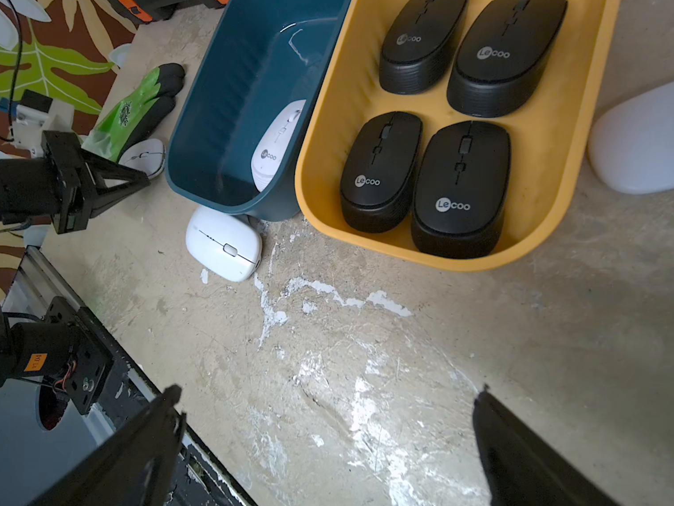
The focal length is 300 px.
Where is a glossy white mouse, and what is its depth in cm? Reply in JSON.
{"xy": [270, 149], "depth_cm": 28.6}
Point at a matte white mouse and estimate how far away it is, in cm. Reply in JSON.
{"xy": [223, 242], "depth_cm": 29.8}
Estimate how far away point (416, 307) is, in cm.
22.3
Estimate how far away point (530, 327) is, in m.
0.188
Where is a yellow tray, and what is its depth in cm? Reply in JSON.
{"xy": [549, 127], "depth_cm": 20.4}
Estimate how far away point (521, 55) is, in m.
0.198
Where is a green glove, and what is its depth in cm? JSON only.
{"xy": [137, 114], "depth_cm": 46.3}
